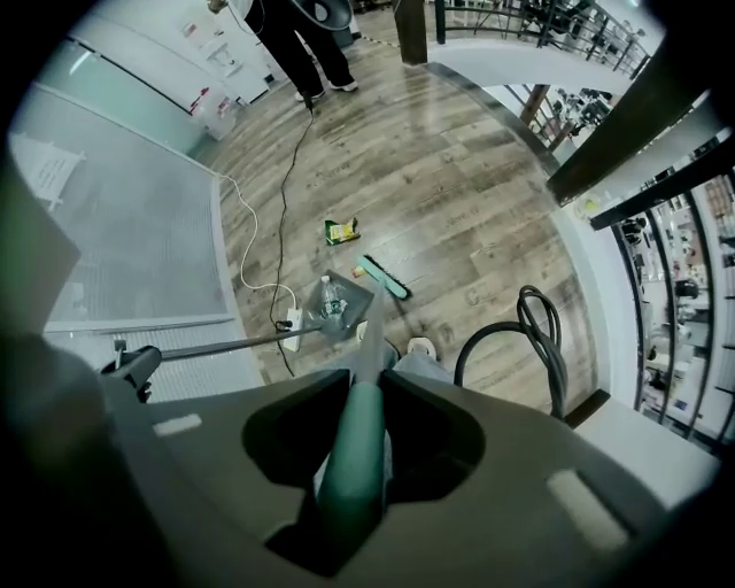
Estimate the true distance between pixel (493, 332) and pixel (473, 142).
Pixel (493, 332) and pixel (473, 142) are 87.5 centimeters apart.
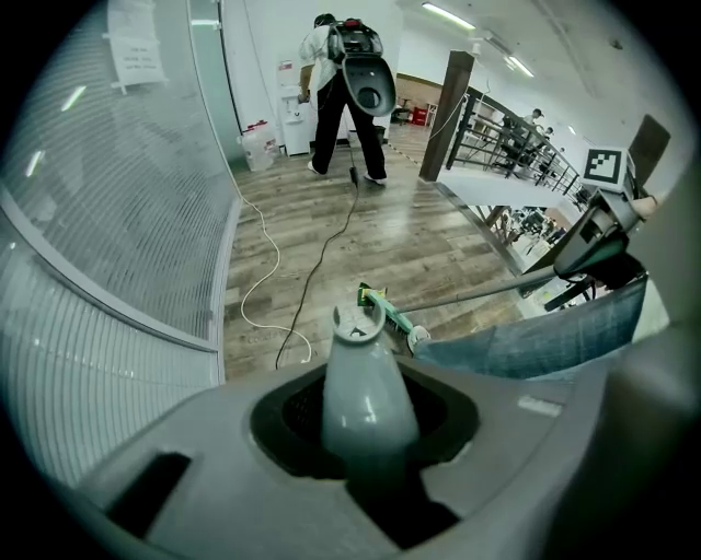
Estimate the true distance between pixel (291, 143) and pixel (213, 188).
Pixel (291, 143) and pixel (213, 188) are 139.9 centimeters apart.
